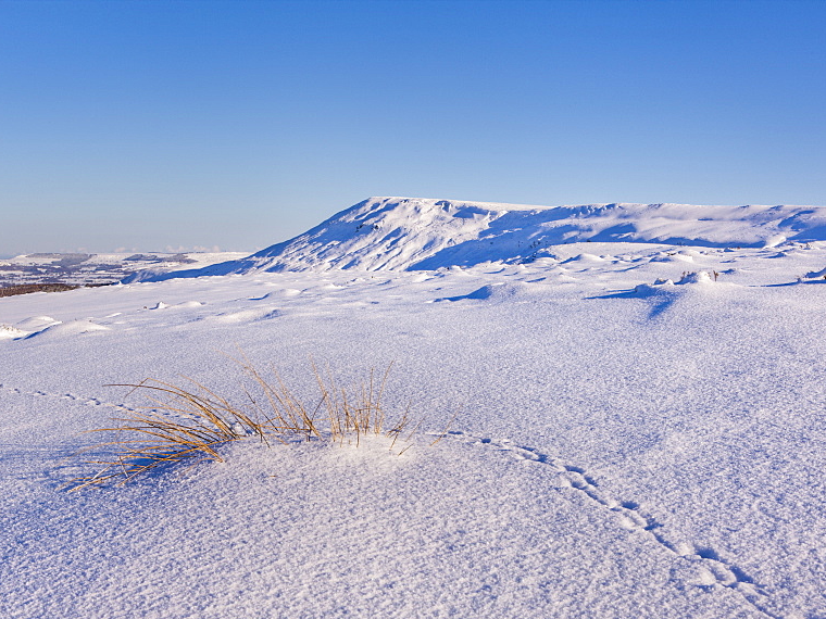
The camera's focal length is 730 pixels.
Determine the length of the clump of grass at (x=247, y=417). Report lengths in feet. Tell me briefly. A ruler laid along the clump of grass at (x=247, y=417) would read about 3.3ft.
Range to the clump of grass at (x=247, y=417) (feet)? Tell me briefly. The clump of grass at (x=247, y=417) appears at a camera distance of 6.1ft.
